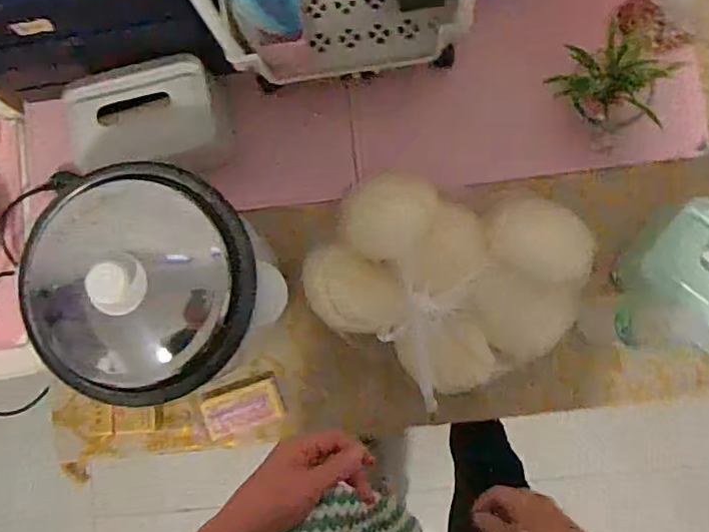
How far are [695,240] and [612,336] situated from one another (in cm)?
14.5

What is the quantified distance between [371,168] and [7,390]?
23.98 inches

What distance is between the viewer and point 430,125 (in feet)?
2.424

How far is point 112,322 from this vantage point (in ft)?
1.990

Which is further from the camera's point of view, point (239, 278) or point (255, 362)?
point (255, 362)

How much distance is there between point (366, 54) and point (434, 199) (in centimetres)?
21.1

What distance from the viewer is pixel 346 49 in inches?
28.89

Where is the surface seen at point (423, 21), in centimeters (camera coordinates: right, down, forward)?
(8.6, -30.4, 72.8)

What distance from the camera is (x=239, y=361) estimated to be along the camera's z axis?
71.7cm

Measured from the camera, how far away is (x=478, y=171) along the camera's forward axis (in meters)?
0.717

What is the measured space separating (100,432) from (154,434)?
0.065 meters

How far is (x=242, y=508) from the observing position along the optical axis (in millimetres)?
419

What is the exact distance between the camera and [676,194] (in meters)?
0.701

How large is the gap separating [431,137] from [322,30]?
0.190 meters

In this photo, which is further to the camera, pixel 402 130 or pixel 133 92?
pixel 402 130

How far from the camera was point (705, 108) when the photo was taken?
71.4 centimetres

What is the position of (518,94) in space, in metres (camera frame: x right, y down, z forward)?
(0.202, -0.211, 0.715)

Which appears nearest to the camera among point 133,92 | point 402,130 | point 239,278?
point 239,278

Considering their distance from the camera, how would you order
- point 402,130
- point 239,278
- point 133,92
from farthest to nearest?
point 402,130 > point 133,92 > point 239,278

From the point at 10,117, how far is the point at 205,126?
308mm

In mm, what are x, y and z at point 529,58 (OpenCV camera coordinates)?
(214, -253, 710)

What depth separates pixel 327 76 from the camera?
740 millimetres

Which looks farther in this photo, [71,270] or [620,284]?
[620,284]
